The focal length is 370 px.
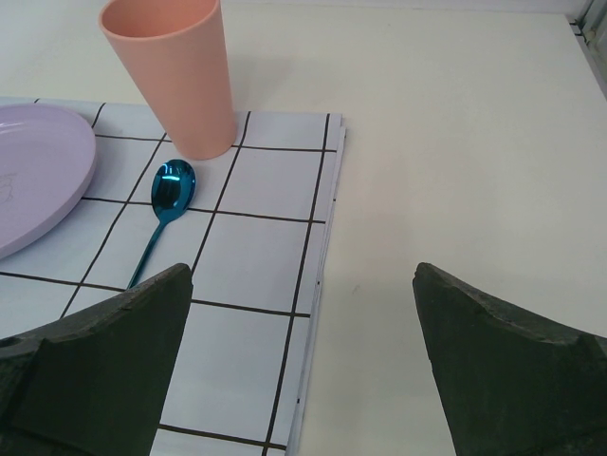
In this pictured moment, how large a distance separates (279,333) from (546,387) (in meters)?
0.200

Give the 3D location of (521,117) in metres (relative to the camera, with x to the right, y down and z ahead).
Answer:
(0.220, -0.113, 0.377)

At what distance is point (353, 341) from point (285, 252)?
0.282 feet

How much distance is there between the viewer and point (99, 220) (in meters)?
0.318

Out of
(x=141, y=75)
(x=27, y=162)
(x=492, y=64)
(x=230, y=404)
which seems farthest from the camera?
(x=492, y=64)

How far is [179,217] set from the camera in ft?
1.040

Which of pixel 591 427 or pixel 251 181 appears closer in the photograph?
pixel 591 427

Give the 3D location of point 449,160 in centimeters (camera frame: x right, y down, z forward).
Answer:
(13.3, -6.3, 34.5)

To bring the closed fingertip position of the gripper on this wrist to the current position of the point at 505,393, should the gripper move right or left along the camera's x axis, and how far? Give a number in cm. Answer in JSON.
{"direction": "right", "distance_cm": 4.7}

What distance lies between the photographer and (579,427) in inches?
2.51

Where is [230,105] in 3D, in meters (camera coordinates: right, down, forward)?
(-0.069, -0.112, 0.340)

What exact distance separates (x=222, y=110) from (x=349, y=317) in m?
0.206

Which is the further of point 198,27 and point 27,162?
point 27,162

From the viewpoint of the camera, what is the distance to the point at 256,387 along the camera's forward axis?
9.20 inches

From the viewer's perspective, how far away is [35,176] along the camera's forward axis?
1.141ft

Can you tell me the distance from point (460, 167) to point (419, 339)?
0.171 metres

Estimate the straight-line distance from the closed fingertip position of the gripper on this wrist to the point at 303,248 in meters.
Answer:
0.144

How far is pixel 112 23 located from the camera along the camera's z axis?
27.3cm

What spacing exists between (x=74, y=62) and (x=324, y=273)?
17.63 inches

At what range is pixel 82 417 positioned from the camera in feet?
0.249

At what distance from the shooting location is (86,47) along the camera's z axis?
498 mm

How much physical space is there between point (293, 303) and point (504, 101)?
31.8 centimetres

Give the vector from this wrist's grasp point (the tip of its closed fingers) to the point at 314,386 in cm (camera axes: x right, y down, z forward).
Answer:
(0.7, 8.3, 8.4)

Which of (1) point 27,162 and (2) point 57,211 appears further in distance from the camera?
(1) point 27,162

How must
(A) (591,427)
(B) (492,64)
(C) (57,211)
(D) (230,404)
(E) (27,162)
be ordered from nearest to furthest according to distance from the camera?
(A) (591,427) < (D) (230,404) < (C) (57,211) < (E) (27,162) < (B) (492,64)

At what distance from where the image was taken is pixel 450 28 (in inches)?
19.31

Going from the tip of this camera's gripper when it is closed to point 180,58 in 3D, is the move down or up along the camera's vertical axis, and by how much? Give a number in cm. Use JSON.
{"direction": "up", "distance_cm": 13.7}
